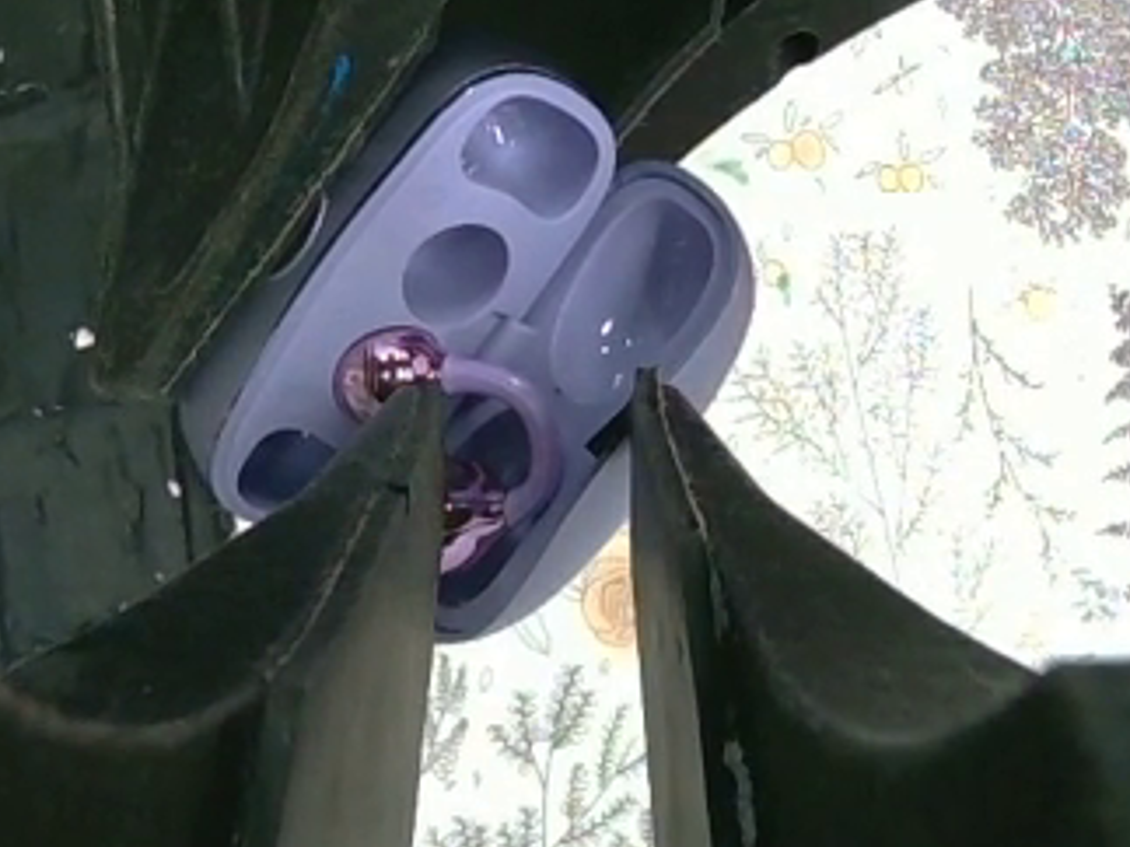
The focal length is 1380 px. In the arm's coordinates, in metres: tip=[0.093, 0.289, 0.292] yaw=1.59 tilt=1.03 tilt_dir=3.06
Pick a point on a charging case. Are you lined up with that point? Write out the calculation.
Charging case: at (488, 222)
Where the gripper would land if it went straight down: (522, 414)
Gap right in the picture ≈ -0.006 m
Gap up in the picture ≈ 0.021 m
Picture right, in the arm's axes = (cos(yaw), sin(yaw)) = (cos(1.59), sin(1.59)) = (-0.019, 1.000)
Picture up, in the arm's axes = (-sin(yaw), cos(yaw)) = (-1.000, -0.019)
Move = gap right × picture right + gap up × picture up = -0.006 × (-0.019, 1.000) + 0.021 × (-1.000, -0.019) = (-0.021, -0.006) m
Goal = tip + move = (0.093, 0.289) + (-0.021, -0.006) = (0.072, 0.283) m
Distance to move = √((-0.021)² + (-0.006)²) = 0.022 m
Lined up (within 0.02 m)? 0.022 ≥ 0.02, so no
